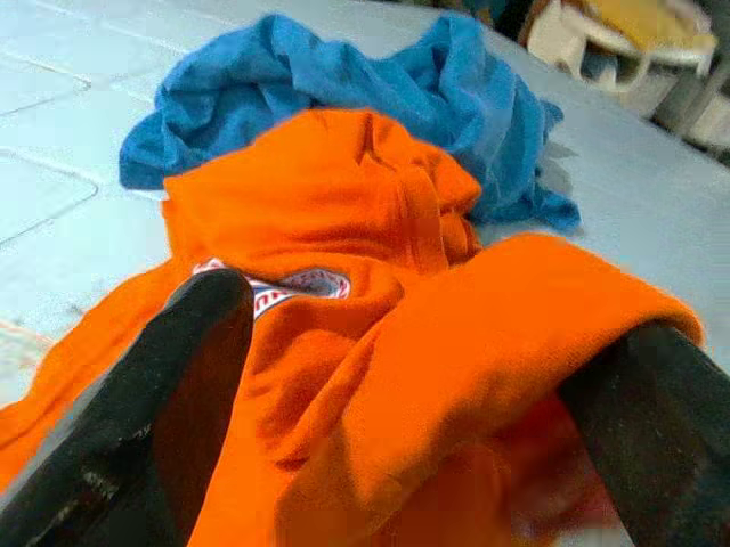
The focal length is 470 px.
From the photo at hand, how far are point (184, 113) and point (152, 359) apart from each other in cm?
25.3

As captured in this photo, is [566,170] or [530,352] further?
[566,170]

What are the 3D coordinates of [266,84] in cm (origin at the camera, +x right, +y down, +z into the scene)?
(-6.3, -11.7, 28.6)

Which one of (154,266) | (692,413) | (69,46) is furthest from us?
(69,46)

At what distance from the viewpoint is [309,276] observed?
177mm

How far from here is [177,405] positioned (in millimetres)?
63

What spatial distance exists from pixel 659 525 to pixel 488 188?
0.26m

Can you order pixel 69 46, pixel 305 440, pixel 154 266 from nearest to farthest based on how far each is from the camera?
1. pixel 305 440
2. pixel 154 266
3. pixel 69 46

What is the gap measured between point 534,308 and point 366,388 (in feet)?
0.12

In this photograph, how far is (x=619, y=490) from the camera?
73mm

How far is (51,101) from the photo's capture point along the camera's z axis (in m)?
0.33

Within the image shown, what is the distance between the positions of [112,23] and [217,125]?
291mm

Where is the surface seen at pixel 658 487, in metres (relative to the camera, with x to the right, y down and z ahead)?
(0.042, 0.031, 0.066)

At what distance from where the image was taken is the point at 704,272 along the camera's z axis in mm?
363

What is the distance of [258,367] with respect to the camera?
13.0 centimetres

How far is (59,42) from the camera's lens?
40.6cm

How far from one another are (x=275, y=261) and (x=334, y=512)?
10.6cm

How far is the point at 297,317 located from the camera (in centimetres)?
14.4

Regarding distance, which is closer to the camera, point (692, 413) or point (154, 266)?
point (692, 413)

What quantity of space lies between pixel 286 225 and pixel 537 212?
233 mm

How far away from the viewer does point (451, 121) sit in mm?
294

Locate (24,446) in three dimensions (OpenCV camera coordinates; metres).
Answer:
(-0.118, 0.059, 0.159)
